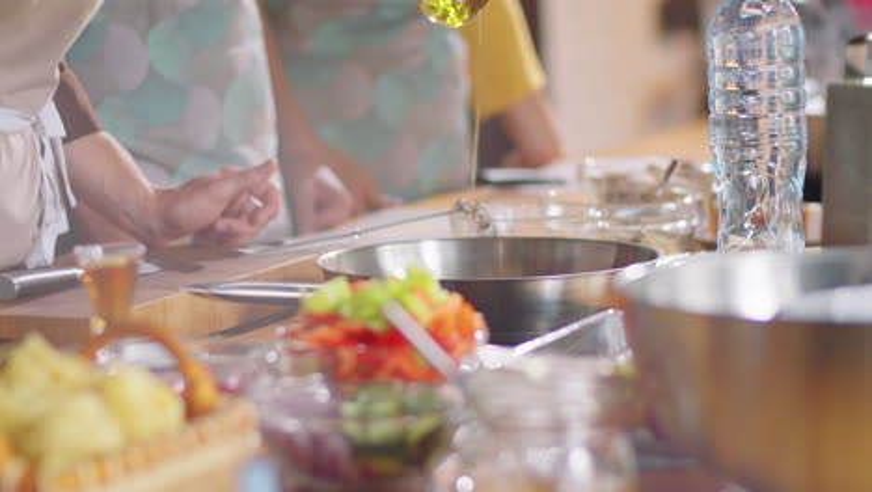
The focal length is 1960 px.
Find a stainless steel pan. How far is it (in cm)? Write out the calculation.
Location: (483, 278)
Endpoints: (189, 289), (654, 259)
Span in the image = √((654 - 189)² + (289 - 259)²) = 466 px
True span ≈ 39.9 cm
Distance from the camera = focal length × true span / span in the image = 1960 × 39.9 / 466 = 167.8 cm
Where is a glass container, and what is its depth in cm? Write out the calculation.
Location: (109, 280)
Endpoints: (101, 332), (110, 245)
Span in the image = √((110 - 101)² + (332 - 245)²) = 87 px
True span ≈ 6.6 cm
Distance from the camera = focal length × true span / span in the image = 1960 × 6.6 / 87 = 148.7 cm
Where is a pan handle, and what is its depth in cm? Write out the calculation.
Location: (254, 291)
Endpoints: (181, 289), (313, 291)
Span in the image = √((313 - 181)² + (291 - 289)²) = 132 px
True span ≈ 10.7 cm
Distance from the camera = focal length × true span / span in the image = 1960 × 10.7 / 132 = 158.9 cm
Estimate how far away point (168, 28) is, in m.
2.238
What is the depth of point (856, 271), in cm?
127.8
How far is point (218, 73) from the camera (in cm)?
237.3
